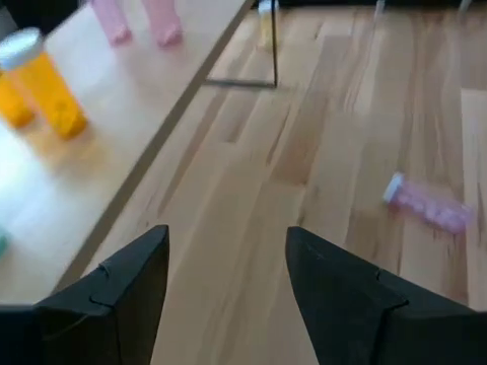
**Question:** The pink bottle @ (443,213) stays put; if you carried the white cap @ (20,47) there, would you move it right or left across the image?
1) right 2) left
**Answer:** 1

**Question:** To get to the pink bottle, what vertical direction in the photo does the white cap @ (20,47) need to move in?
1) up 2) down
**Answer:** 2

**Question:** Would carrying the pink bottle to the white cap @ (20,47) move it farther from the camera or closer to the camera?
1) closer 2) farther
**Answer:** 1

